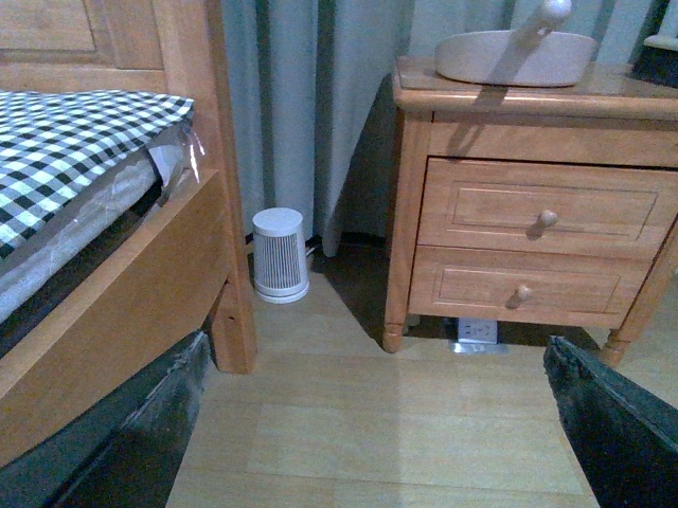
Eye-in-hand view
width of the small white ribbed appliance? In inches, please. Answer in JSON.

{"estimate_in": 4.6}

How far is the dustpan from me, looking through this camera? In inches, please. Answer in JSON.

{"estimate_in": 22.1}

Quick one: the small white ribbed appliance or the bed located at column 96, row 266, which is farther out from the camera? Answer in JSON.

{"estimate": "small white ribbed appliance"}

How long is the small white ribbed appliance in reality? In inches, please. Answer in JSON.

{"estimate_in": 8.6}

